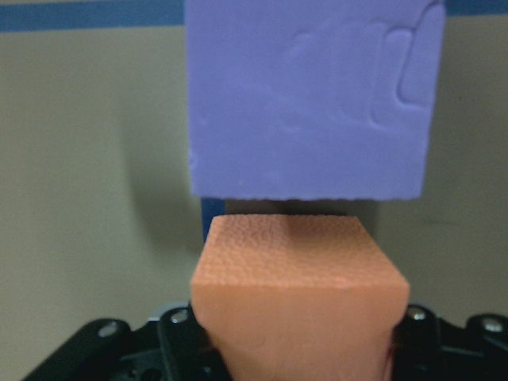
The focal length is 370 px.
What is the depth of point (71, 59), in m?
0.144
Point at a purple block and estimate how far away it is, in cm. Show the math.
Pixel: (313, 93)
Opposite edges: (189, 100), (433, 100)
Apparent size = 433 - 189 = 244 px
Physical size ≈ 5.7 cm
Distance from the camera = focal length · physical size / apparent size = 370 · 5.7 / 244 = 8.6 cm
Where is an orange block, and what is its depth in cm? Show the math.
Pixel: (300, 299)
Opposite edges: (192, 298), (407, 298)
Apparent size = 407 - 192 = 215 px
Physical size ≈ 6.0 cm
Distance from the camera = focal length · physical size / apparent size = 370 · 6.0 / 215 = 10.3 cm
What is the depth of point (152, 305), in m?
0.169
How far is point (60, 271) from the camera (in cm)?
16.6
